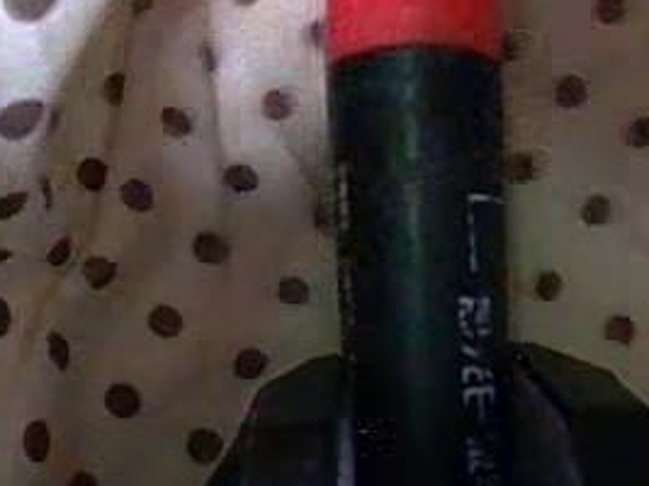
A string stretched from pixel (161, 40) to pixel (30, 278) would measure 0.03 m.
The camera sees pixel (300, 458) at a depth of 0.07 m.
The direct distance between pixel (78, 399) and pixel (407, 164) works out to 0.04 m.
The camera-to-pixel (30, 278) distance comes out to 0.10 m.
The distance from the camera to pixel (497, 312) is 0.09 m.
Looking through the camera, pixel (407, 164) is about 0.09 m away.
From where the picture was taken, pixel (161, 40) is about 0.11 m away.
